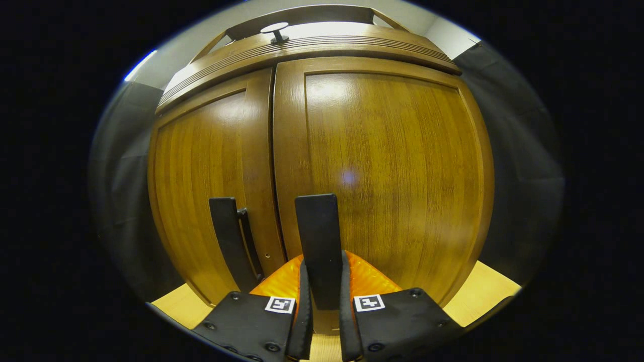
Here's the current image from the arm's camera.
Operator: If you measured straight from the surface at (322, 185) to the surface at (454, 183) with a ruler, what would you get?
[A] 0.041 meters
[B] 0.142 meters
[C] 0.022 meters
[D] 0.076 meters
Robot: B
Operator: distance camera the surface at (408, 197)
[A] 0.066 meters
[B] 0.137 meters
[C] 0.287 meters
Robot: B
Operator: How much distance separates the camera from the surface at (360, 127)?
[A] 0.028 meters
[B] 0.062 meters
[C] 0.136 meters
Robot: C
Operator: Work out how far the surface at (396, 129) is from the camera's viewpoint.
[A] 0.089 meters
[B] 0.134 meters
Robot: B
